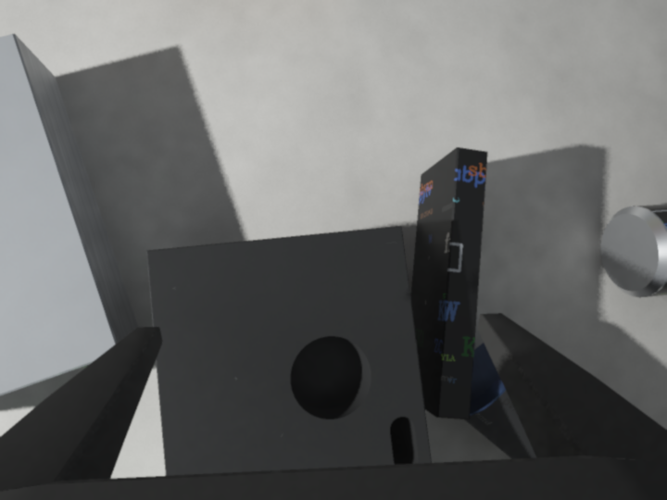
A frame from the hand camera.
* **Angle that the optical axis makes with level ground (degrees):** 80°
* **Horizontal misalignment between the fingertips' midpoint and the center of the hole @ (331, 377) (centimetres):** 2.7 centimetres
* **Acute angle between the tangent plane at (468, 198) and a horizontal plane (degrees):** 0°
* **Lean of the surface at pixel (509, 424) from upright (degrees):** 54°
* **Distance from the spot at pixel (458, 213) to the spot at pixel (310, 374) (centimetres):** 10.4 centimetres
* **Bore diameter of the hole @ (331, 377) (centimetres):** 3.4 centimetres
